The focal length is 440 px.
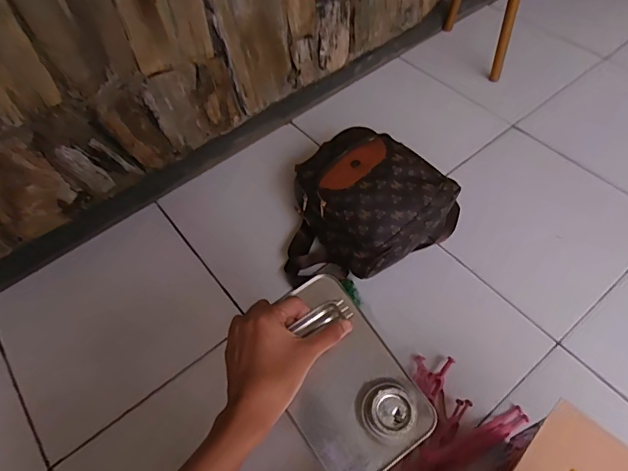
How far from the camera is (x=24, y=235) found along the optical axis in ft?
2.830

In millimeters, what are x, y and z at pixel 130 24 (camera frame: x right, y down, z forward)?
(-314, -361, 755)

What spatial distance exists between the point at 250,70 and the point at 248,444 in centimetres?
83.9

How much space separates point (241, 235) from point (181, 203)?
0.602ft

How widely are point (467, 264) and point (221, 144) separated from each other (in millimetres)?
611

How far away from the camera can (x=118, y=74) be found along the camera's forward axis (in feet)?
2.614

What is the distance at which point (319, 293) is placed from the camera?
421 mm

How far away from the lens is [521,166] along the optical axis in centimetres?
96.8

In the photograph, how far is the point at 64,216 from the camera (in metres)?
0.891

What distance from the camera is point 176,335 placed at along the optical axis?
118.4 cm

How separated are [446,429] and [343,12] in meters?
0.907

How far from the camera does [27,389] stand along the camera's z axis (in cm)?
102.9

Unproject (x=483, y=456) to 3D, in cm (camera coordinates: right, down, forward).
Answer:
(25.8, 33.7, 67.2)

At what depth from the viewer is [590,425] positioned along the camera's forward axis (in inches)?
18.11

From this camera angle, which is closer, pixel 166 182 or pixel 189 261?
pixel 166 182

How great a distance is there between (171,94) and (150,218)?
0.290 metres

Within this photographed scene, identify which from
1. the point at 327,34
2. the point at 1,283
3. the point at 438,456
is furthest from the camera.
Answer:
the point at 327,34

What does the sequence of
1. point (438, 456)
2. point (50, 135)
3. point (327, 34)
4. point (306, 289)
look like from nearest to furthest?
point (306, 289) → point (438, 456) → point (50, 135) → point (327, 34)

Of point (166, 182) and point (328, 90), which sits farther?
point (328, 90)

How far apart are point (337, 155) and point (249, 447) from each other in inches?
24.92

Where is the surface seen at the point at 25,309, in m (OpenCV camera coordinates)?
(-0.623, 0.161, 0.951)

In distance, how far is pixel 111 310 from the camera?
1080 mm
